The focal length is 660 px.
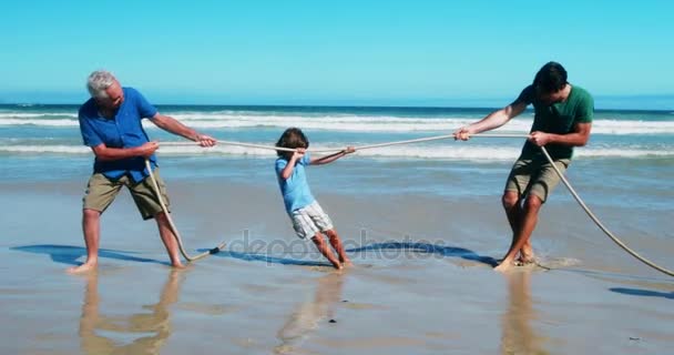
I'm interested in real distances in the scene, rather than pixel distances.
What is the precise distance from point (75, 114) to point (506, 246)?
35.6m

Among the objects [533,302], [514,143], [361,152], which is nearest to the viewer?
[533,302]

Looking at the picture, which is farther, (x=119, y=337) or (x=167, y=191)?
(x=167, y=191)

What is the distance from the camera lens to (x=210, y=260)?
5.53m

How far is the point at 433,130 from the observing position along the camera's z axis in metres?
29.1

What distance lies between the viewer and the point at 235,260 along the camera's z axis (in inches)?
220

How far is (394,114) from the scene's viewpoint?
153 feet

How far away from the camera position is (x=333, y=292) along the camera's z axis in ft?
14.8

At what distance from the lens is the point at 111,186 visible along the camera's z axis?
5090mm

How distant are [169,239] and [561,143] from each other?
3191 millimetres

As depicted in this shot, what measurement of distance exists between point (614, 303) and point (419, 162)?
345 inches

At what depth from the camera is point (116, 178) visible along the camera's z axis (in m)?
5.07

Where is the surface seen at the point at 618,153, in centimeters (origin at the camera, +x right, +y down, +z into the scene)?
(657, -56, 1550)

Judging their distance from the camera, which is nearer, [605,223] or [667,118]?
[605,223]

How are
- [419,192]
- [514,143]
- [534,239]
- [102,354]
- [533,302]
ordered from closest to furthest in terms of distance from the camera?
[102,354], [533,302], [534,239], [419,192], [514,143]

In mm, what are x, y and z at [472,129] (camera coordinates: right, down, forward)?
(1066, -379, 5203)

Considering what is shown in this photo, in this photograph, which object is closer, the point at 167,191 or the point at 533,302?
the point at 533,302

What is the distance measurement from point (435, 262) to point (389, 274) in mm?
634

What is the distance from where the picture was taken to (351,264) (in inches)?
212

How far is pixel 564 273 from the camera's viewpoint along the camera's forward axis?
5.18m

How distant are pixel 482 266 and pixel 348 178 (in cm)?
521

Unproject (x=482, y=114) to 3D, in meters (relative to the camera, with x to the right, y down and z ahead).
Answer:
(11.03, -4.74, 50.16)

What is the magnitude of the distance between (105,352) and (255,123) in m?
28.1
